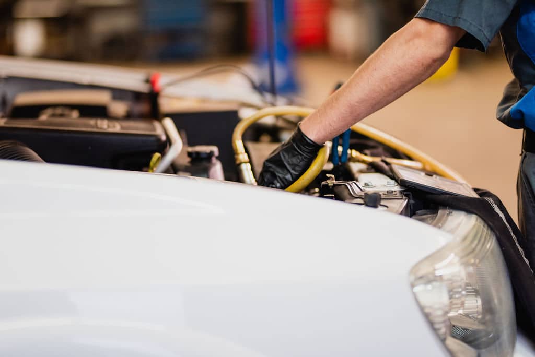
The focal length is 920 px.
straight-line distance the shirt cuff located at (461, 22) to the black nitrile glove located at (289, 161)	0.48m
